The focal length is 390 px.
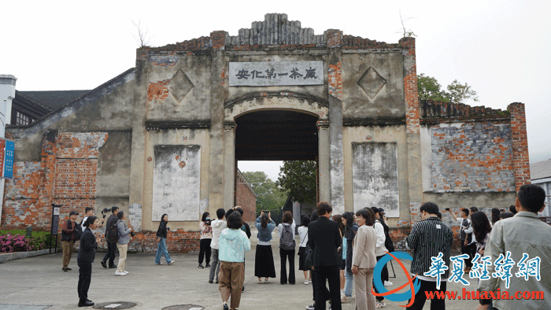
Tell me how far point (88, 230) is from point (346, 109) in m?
9.91

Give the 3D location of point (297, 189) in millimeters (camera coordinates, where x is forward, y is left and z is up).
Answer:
(28594, -1593, -2520)

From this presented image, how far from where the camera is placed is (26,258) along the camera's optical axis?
12586 mm

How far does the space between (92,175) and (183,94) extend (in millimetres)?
4454

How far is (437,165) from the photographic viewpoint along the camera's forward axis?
45.1 ft

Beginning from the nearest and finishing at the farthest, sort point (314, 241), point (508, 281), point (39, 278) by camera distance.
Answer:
point (508, 281) → point (314, 241) → point (39, 278)

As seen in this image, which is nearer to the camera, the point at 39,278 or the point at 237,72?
the point at 39,278

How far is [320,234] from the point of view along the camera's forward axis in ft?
18.4

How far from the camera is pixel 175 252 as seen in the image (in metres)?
13.8

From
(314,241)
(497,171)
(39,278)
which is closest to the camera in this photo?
(314,241)

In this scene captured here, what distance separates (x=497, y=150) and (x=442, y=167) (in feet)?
6.52

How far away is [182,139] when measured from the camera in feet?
47.0

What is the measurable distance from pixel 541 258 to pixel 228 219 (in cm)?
425

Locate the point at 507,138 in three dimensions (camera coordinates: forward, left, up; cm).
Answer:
(1366, -815, 59)

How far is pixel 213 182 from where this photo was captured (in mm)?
13969

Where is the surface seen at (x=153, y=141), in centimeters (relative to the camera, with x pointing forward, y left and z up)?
(1435, 452, 51)

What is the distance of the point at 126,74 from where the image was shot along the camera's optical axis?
14664mm

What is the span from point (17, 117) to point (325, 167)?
14757 mm

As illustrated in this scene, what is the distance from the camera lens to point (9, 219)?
46.8 feet

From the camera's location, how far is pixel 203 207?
13.9 meters

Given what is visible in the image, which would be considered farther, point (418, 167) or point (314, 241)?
point (418, 167)

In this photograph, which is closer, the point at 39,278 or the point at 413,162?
the point at 39,278

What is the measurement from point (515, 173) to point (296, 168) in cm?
1704
